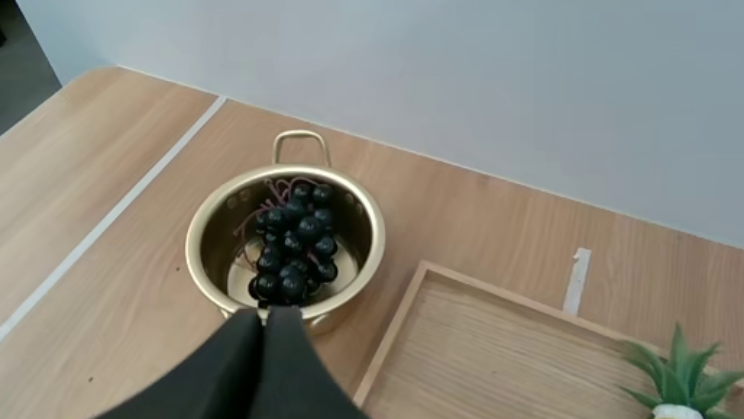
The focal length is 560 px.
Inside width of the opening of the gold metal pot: 15.0 centimeters
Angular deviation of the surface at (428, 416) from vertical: 90°
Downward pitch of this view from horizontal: 49°
